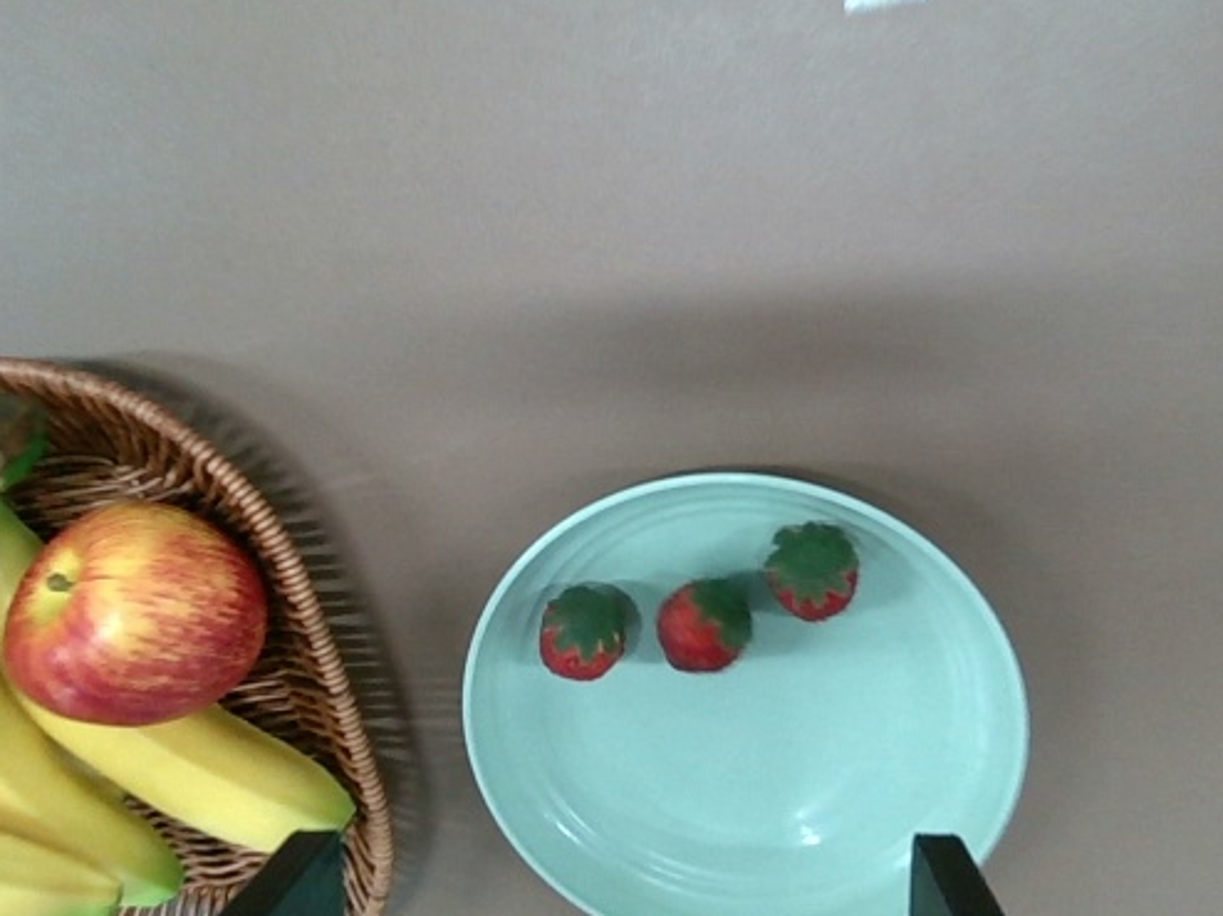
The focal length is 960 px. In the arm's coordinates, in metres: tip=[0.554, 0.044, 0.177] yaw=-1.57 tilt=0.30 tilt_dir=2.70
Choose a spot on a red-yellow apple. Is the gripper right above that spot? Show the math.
Red-yellow apple: at (134, 617)
Going straight down, the gripper lands at: (724, 499)
Gap right in the picture ≈ -0.178 m
Gap up in the picture ≈ -0.022 m
Picture right, in the arm's axes = (cos(yaw), sin(yaw)) = (cos(-1.57), sin(-1.57)) = (0.001, -1.000)
Picture up, in the arm's axes = (-sin(yaw), cos(yaw)) = (1.000, 0.001)
Move = gap right × picture right + gap up × picture up = -0.178 × (0.001, -1.000) + (-0.022) × (1.000, 0.001) = (-0.022, 0.178) m
Target = tip + move = (0.554, 0.044) + (-0.022, 0.178) = (0.532, 0.222) m
Length of the move = √((-0.022)² + 0.178²) = 0.179 m
Lined up (within 0.02 m)? 0.179 ≥ 0.02, so no
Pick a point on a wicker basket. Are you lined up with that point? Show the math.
Wicker basket: at (120, 444)
Going straight down, the gripper lands at: (724, 499)
Gap right in the picture ≈ -0.218 m
Gap up in the picture ≈ 0.014 m
Picture right, in the arm's axes = (cos(yaw), sin(yaw)) = (cos(-1.57), sin(-1.57)) = (0.001, -1.000)
Picture up, in the arm's axes = (-sin(yaw), cos(yaw)) = (1.000, 0.001)
Move = gap right × picture right + gap up × picture up = -0.218 × (0.001, -1.000) + 0.014 × (1.000, 0.001) = (0.014, 0.218) m
Target = tip + move = (0.554, 0.044) + (0.014, 0.218) = (0.568, 0.262) m
Length of the move = √(0.014² + 0.218²) = 0.218 m
Lined up (within 0.02 m)? 0.218 ≥ 0.02, so no
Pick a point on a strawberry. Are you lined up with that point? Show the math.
Strawberry: at (813, 565)
Going straight down, the gripper lands at: (724, 499)
Gap right in the picture ≈ 0.030 m
Gap up in the picture ≈ -0.016 m
Picture right, in the arm's axes = (cos(yaw), sin(yaw)) = (cos(-1.57), sin(-1.57)) = (0.001, -1.000)
Picture up, in the arm's axes = (-sin(yaw), cos(yaw)) = (1.000, 0.001)
Move = gap right × picture right + gap up × picture up = 0.030 × (0.001, -1.000) + (-0.016) × (1.000, 0.001) = (-0.016, -0.030) m
Target = tip + move = (0.554, 0.044) + (-0.016, -0.030) = (0.538, 0.014) m
Length of the move = √((-0.016)² + (-0.030)²) = 0.034 m
Lined up (within 0.02 m)? 0.034 ≥ 0.02, so no
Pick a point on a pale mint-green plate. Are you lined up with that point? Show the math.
Pale mint-green plate: at (736, 813)
Going straight down, the gripper lands at: (724, 499)
Gap right in the picture ≈ 0.004 m
Gap up in the picture ≈ -0.133 m
Picture right, in the arm's axes = (cos(yaw), sin(yaw)) = (cos(-1.57), sin(-1.57)) = (0.001, -1.000)
Picture up, in the arm's axes = (-sin(yaw), cos(yaw)) = (1.000, 0.001)
Move = gap right × picture right + gap up × picture up = 0.004 × (0.001, -1.000) + (-0.133) × (1.000, 0.001) = (-0.133, -0.004) m
Target = tip + move = (0.554, 0.044) + (-0.133, -0.004) = (0.421, 0.040) m
Length of the move = √((-0.133)² + (-0.004)²) = 0.133 m
Lined up (within 0.02 m)? 0.133 ≥ 0.02, so no
